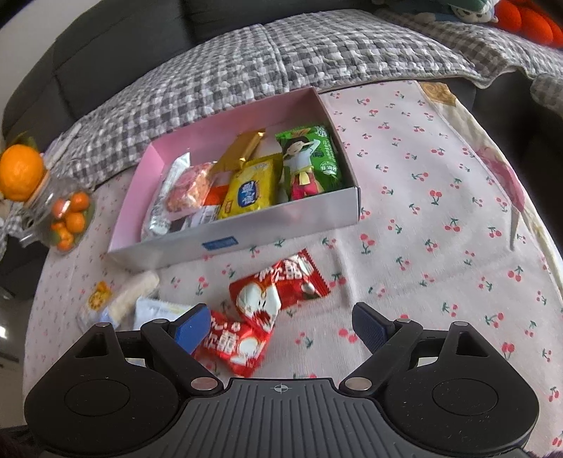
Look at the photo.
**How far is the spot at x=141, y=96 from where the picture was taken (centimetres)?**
It's 46.1 cm away.

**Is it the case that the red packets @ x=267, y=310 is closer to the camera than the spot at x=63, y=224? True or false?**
true

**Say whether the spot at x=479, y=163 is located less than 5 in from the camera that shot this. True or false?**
false

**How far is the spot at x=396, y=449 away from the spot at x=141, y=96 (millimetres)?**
About 657 mm.

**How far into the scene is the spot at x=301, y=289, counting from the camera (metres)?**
Roughly 0.188 m from the viewpoint.

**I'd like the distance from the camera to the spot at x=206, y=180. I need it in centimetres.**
That's 27.4 cm.

